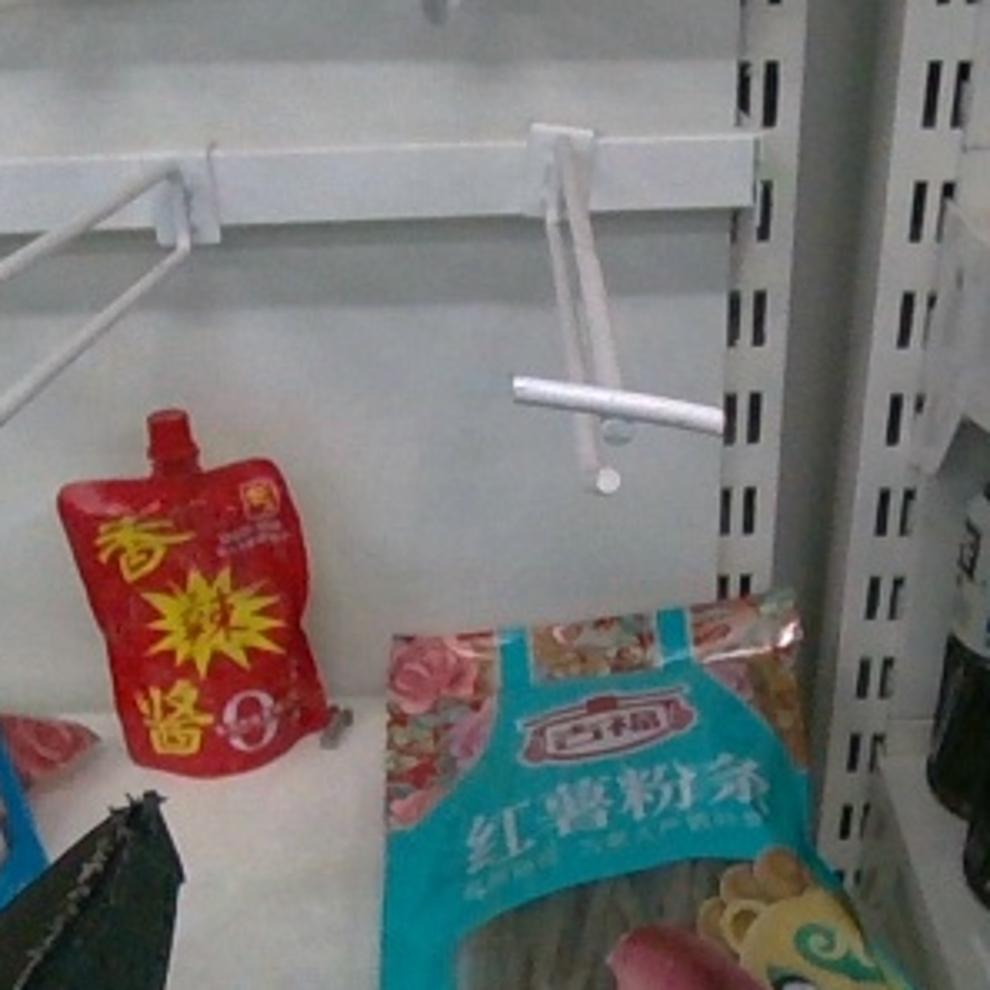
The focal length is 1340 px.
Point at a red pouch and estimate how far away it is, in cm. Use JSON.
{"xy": [191, 558], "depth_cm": 57.9}
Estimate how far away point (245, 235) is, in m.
0.554
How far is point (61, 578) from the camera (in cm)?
62.1
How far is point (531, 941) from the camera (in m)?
0.484
